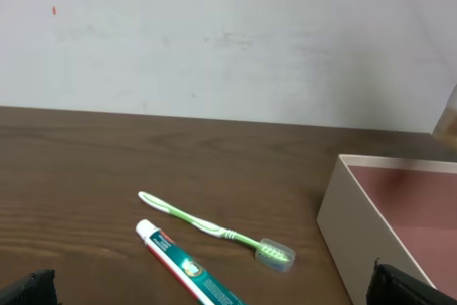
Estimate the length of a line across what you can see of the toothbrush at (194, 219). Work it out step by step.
Real size ~ 18.9 cm
Opposite edges: (138, 194), (291, 262)
Size in the image = sqrt((291 - 138)**2 + (262 - 194)**2) = 167 px
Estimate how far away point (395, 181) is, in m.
0.364
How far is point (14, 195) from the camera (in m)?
0.380
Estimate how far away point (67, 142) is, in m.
0.497
